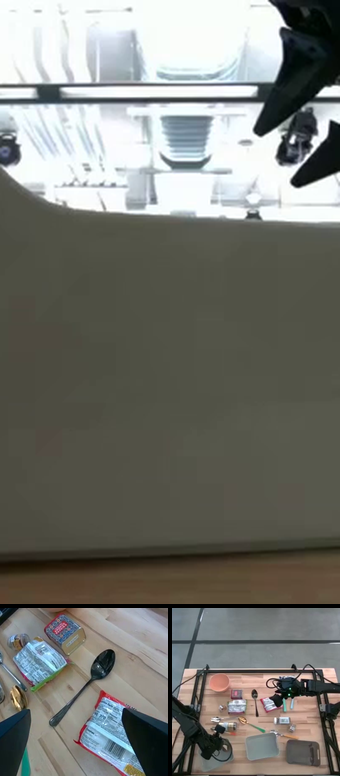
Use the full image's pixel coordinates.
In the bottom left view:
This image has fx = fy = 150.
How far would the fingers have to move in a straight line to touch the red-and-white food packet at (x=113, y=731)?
Distance is 0.167 metres.
